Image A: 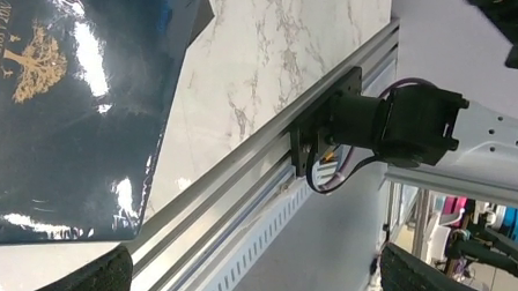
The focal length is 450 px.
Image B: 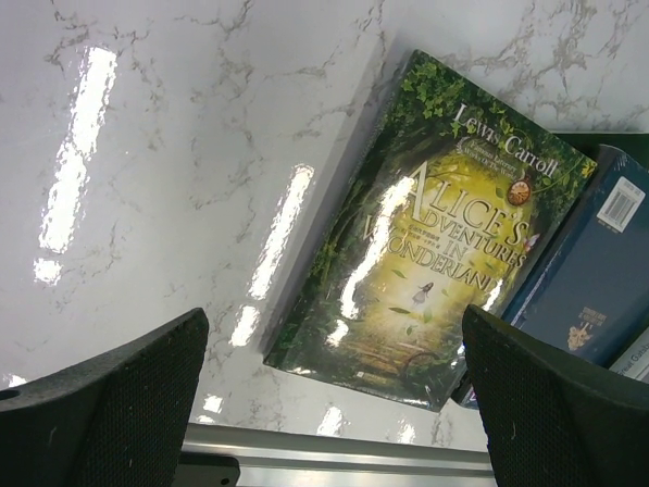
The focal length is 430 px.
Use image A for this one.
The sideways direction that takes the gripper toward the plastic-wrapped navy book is left.
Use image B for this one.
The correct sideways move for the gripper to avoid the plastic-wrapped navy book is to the left.
